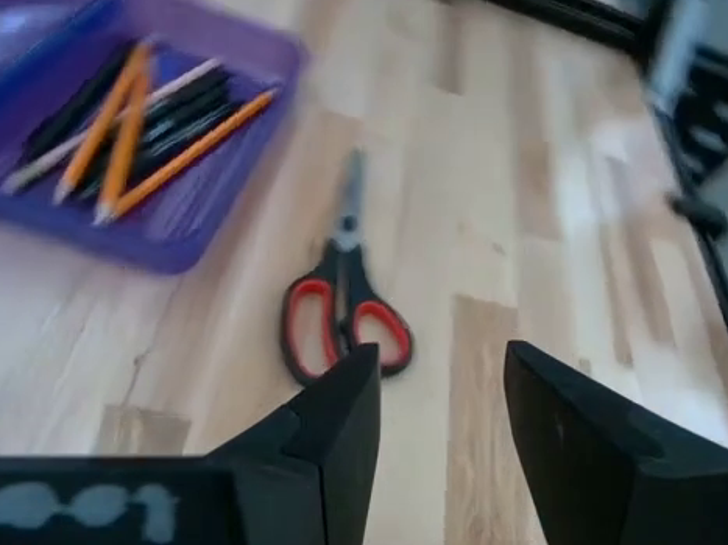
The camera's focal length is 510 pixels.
- How far am I from the scissors at (345, 304), measured at the fingertips? Give it in inches.
- 7.7 in.
